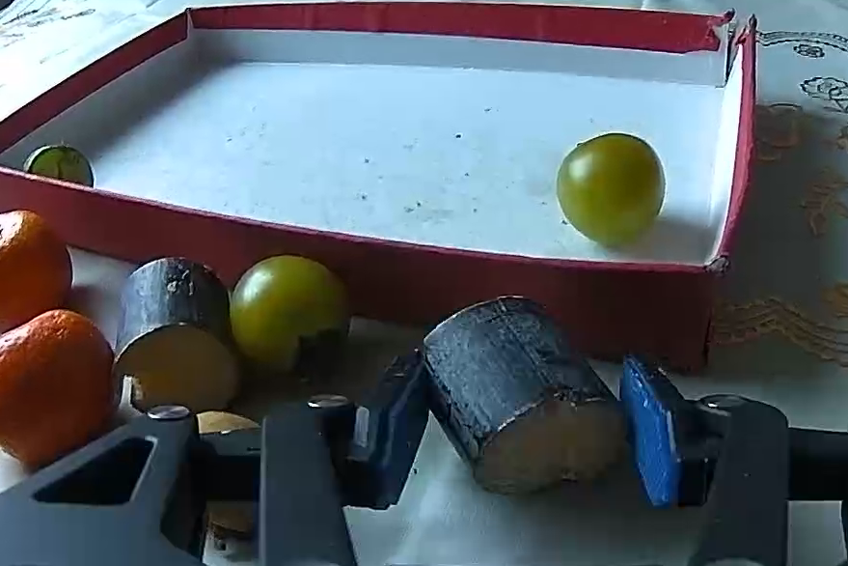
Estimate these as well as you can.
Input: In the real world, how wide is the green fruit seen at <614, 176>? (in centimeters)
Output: roughly 3.4 cm
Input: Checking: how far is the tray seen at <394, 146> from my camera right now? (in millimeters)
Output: roughly 301 mm
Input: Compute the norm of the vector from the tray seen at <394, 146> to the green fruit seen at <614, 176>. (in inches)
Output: roughly 4.6 in
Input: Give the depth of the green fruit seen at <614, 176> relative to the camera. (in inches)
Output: roughly 8.6 in
